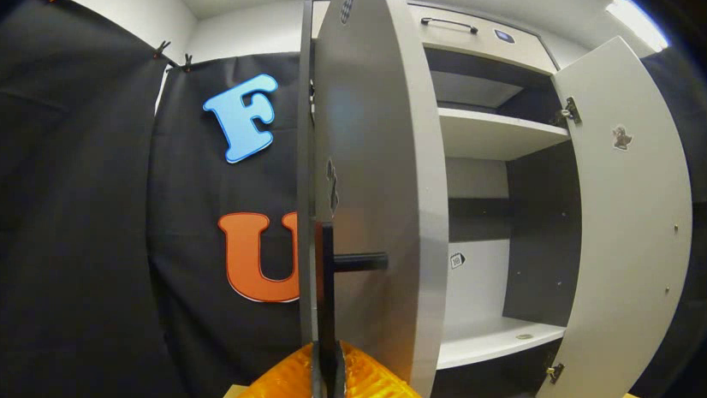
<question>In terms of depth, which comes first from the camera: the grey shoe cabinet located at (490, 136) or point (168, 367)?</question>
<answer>The grey shoe cabinet located at (490, 136)</answer>
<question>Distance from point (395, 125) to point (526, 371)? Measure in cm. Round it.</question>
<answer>About 66 cm</answer>
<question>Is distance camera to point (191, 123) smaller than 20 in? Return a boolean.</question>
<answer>False</answer>
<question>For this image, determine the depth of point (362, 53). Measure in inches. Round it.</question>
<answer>About 7 in</answer>
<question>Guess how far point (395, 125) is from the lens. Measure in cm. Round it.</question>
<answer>About 14 cm</answer>
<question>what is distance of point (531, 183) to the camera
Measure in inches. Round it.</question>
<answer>About 21 in</answer>
